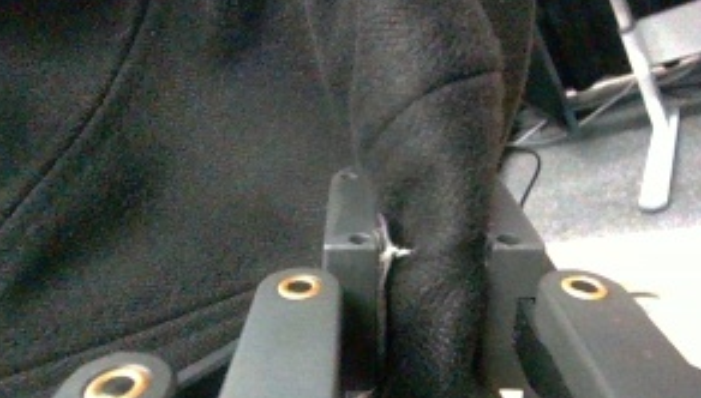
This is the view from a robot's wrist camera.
**Distance between the metal frame leg at column 649, row 101 and point column 565, row 22 please
(Unit: metres)**
0.45

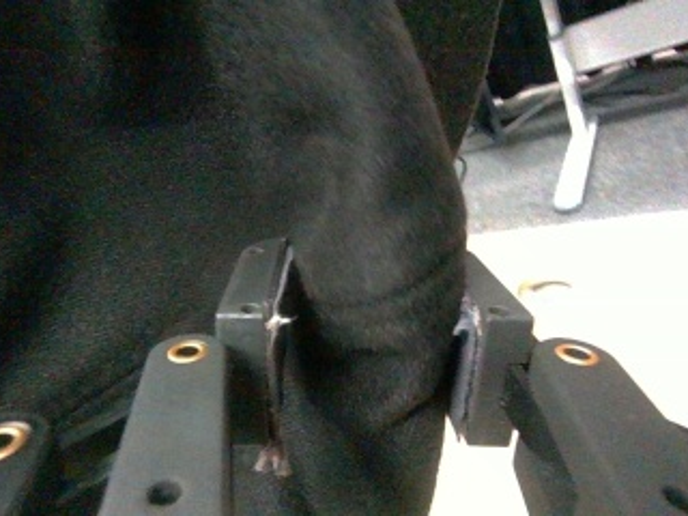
**Distance between point column 648, row 61 and point column 512, row 207 please
(Unit: metres)**
0.79

